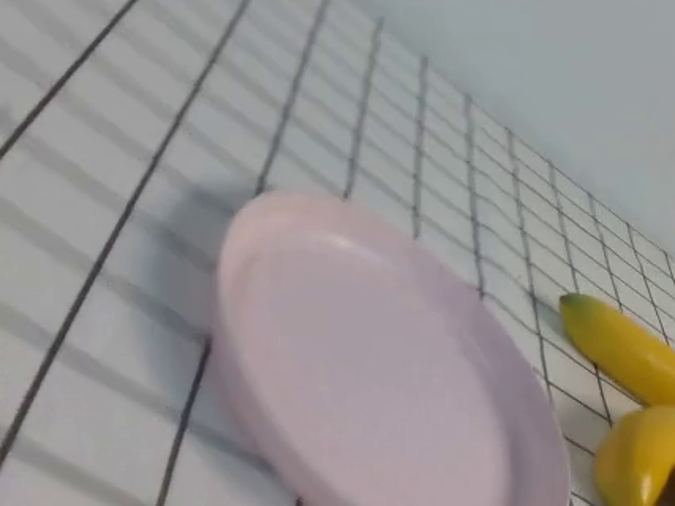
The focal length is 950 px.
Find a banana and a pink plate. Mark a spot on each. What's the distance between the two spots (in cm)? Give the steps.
Banana: at (639, 362), depth ≈ 57.3 cm
Pink plate: at (389, 399), depth ≈ 40.9 cm
Offset across the image ≈ 14.2 cm
Depth offset = 57.3 - 40.9 = 16.4 cm
Total distance = √(offset across the image² + depth offset²) = √(14.2² + 16.4²) = 21.7 cm
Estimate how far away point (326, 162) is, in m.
0.525
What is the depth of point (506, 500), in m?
0.408
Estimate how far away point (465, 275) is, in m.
0.545
